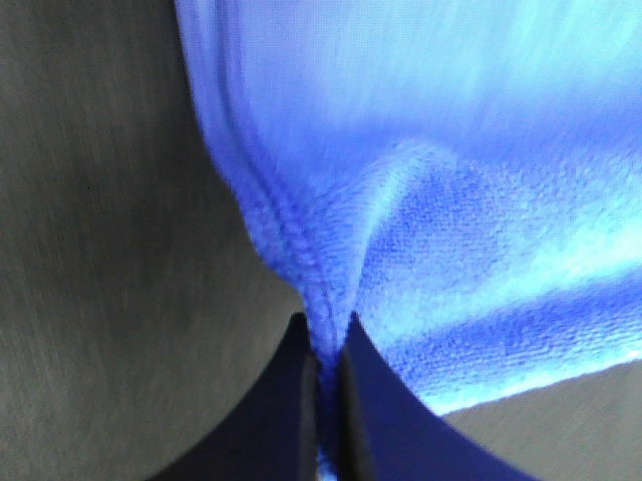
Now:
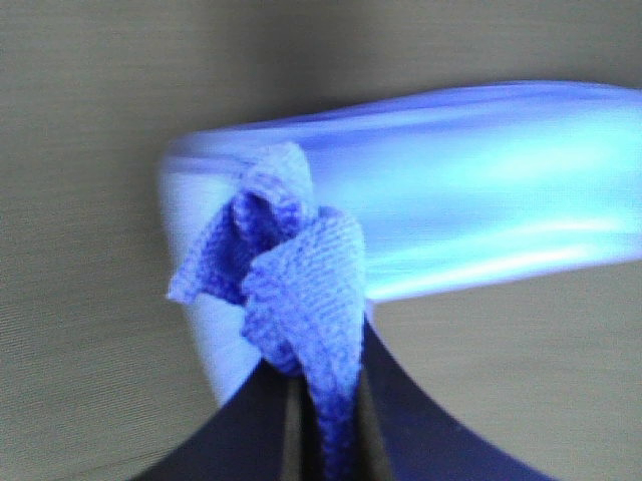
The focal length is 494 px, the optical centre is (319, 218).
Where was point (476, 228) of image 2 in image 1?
out of view
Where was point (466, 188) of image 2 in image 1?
out of view
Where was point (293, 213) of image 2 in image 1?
moved
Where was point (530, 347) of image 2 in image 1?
out of view
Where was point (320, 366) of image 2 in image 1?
moved
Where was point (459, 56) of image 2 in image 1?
out of view
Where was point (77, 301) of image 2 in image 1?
out of view
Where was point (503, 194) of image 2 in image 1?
out of view
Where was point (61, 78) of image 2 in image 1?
out of view
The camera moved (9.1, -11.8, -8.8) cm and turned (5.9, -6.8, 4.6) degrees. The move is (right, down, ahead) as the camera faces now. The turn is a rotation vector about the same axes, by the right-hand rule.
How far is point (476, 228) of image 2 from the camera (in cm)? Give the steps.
Same point in image 1: out of view, so can't triangulate
Depth ≈ 24.3 cm
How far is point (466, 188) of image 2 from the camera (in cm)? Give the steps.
Same point in image 1: out of view, so can't triangulate
Depth ≈ 23.6 cm
